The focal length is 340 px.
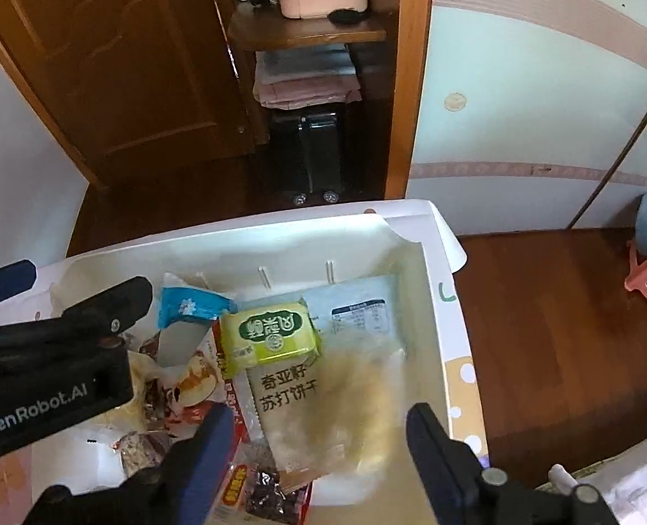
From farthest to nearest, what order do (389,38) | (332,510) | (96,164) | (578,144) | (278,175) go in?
(96,164) > (278,175) > (578,144) > (389,38) > (332,510)

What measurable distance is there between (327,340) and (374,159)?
0.729 metres

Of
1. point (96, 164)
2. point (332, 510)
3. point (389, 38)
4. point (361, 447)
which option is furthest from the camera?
point (96, 164)

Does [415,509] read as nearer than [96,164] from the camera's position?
Yes

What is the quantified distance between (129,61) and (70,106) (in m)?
0.349

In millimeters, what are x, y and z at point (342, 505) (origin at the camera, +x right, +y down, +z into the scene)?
(15, 184, 212)

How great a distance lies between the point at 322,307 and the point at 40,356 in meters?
0.203

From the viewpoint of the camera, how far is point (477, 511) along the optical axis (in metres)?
0.055

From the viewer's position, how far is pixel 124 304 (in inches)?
4.87

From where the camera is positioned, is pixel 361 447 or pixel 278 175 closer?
pixel 361 447

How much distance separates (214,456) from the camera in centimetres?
8.4

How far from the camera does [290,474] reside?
0.202 m

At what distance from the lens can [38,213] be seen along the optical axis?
3.269 ft

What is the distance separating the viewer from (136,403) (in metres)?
0.198

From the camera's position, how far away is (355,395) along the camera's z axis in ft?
0.657

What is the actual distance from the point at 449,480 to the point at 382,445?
0.134 m

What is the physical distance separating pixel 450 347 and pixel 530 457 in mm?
831

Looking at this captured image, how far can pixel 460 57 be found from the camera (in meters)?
0.535

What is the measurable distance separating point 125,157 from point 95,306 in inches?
59.02

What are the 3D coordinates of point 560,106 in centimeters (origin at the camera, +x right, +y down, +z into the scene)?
(56.3, -40.8, 61.6)

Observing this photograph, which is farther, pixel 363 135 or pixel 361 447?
pixel 363 135

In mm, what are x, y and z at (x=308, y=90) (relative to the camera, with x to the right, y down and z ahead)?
(-38, -470, 838)

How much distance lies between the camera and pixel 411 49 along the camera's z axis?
20.00 inches
